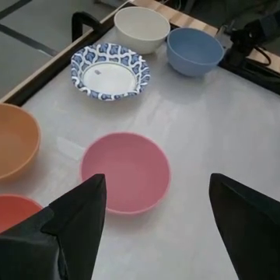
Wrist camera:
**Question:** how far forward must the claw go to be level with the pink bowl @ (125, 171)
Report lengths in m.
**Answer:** 0.324 meters

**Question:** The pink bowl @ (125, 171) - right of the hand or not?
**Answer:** no

